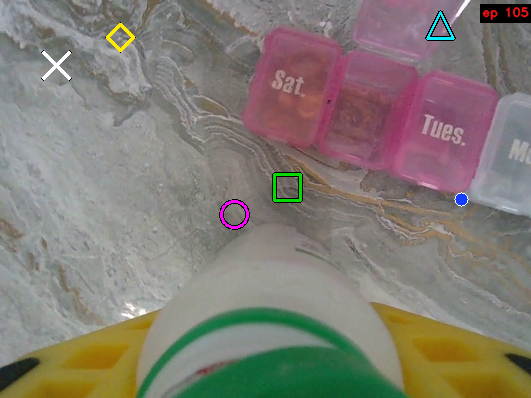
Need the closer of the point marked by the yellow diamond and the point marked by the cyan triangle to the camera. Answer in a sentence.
Depth-wise, of the point marked by the yellow diamond and the point marked by the cyan triangle, the nearer is the point marked by the cyan triangle.
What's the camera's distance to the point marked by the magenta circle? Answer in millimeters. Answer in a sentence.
The point marked by the magenta circle lies at roughly 140 mm from the camera.
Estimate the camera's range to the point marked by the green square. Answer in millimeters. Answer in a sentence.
In camera coordinates, the point marked by the green square has a depth of 139 mm.
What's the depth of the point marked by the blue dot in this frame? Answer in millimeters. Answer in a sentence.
The z-distance from the camera to the point marked by the blue dot is 136 mm.
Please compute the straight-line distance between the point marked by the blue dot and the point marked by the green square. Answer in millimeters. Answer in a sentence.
From the point marked by the blue dot to the point marked by the green square it is 74 mm.
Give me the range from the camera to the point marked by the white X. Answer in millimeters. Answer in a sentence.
The scene depth at the point marked by the white X is 143 mm.
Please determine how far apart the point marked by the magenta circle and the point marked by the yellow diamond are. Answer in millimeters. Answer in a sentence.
The distance separating the point marked by the magenta circle and the point marked by the yellow diamond is roughly 93 mm.
